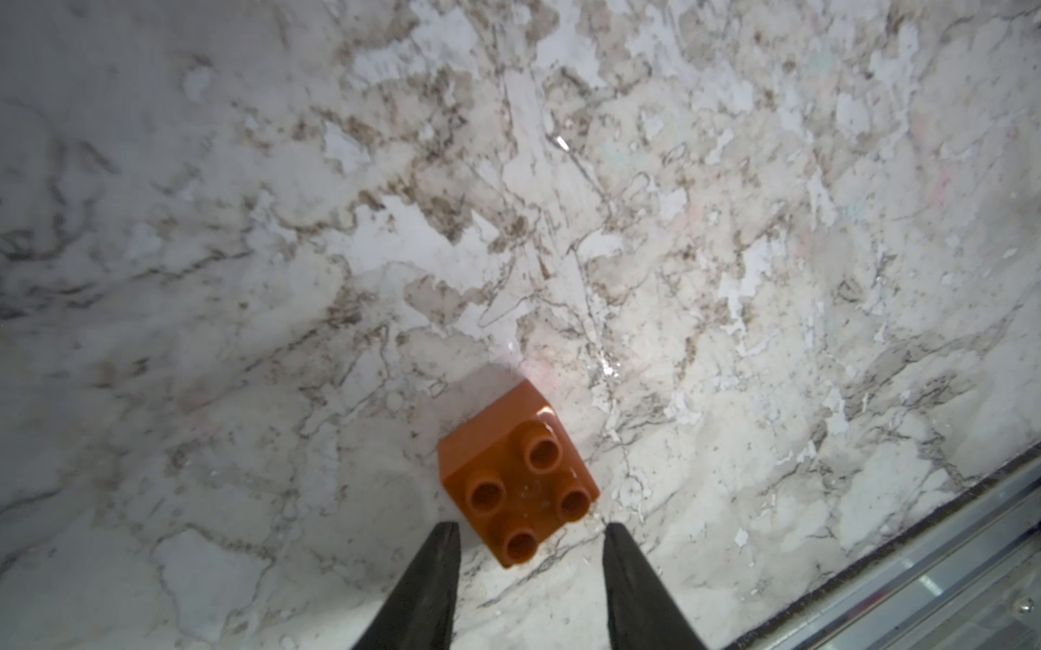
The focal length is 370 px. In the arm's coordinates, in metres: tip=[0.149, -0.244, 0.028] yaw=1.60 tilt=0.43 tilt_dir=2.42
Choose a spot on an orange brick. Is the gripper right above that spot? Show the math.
Orange brick: pixel (519, 477)
Going straight down, the gripper lands at: (525, 537)
Error right in the picture ≈ -0.002 m
Error up in the picture ≈ 0.016 m
Picture right, in the arm's axes = (cos(yaw), sin(yaw)) = (cos(1.60), sin(1.60)) = (-0.029, 1.000)
Picture up, in the arm's axes = (-sin(yaw), cos(yaw)) = (-1.000, -0.029)
Move = error right · picture right + error up · picture up = -0.002 · (-0.029, 1.000) + 0.016 · (-1.000, -0.029) = (-0.016, -0.002) m
Target = tip + move = (0.149, -0.244) + (-0.016, -0.002) = (0.133, -0.246) m
Length of the move = √((-0.016)² + (-0.002)²) = 0.016 m
Lined up (within 0.02 m)? 0.016 < 0.02, so yes
